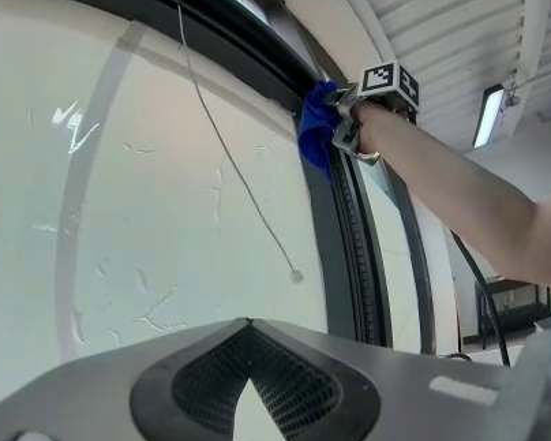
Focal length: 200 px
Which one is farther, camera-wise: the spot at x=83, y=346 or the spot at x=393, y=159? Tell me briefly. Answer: That would be the spot at x=393, y=159.
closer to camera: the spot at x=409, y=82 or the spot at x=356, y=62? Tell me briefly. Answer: Pretty sure it's the spot at x=409, y=82.
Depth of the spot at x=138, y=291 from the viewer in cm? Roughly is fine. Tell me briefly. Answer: 15cm or so.
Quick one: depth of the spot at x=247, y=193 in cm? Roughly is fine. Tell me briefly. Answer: Roughly 30cm from the viewpoint.
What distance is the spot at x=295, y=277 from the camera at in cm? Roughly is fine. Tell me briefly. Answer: The depth is 34cm.
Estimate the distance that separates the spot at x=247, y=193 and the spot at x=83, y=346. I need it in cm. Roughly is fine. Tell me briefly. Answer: I'd say 27cm.
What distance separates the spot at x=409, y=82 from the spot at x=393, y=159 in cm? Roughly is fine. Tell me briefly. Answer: Around 14cm, point to point.
